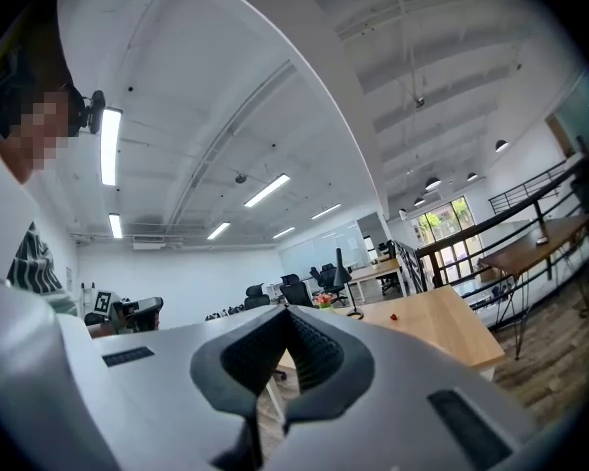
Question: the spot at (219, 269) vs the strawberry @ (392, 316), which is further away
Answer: The spot at (219, 269) is further.

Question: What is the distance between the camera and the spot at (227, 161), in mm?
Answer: I'd say 2771 mm.

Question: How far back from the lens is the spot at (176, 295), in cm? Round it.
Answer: Estimated at 384 cm.

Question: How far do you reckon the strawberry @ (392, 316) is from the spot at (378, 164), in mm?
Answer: ~1805 mm

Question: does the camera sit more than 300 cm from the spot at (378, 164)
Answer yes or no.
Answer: No.

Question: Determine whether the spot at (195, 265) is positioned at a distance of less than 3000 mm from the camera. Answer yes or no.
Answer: No.

